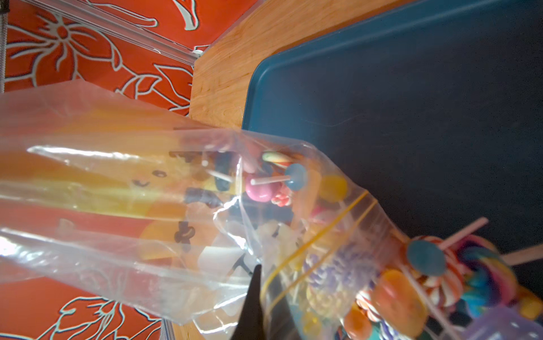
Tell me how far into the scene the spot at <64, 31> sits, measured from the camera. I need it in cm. 43.5 cm
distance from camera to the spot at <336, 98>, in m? 0.168 m
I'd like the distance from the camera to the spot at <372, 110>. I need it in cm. 14.3 cm
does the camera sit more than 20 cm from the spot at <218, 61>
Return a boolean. True
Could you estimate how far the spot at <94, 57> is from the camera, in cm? 47.4 cm
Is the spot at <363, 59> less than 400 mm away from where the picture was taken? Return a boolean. True
